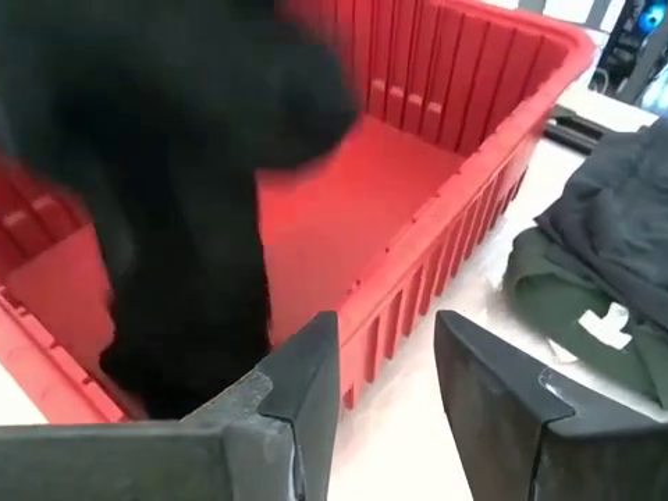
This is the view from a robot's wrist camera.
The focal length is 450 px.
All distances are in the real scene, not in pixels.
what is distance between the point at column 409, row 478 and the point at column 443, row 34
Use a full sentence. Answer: The straight-line distance between the point at column 409, row 478 and the point at column 443, row 34 is 0.500 meters.
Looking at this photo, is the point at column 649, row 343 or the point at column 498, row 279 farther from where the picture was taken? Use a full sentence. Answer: From the camera's viewpoint, the farther of the point at column 649, row 343 and the point at column 498, row 279 is the point at column 498, row 279.
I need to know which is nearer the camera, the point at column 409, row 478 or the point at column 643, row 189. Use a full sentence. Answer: Weighing the point at column 409, row 478 against the point at column 643, row 189 for camera distance, the nearer is the point at column 409, row 478.
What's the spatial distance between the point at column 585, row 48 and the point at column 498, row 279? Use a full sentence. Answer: The 3D distance between the point at column 585, row 48 and the point at column 498, row 279 comes to 0.261 meters.
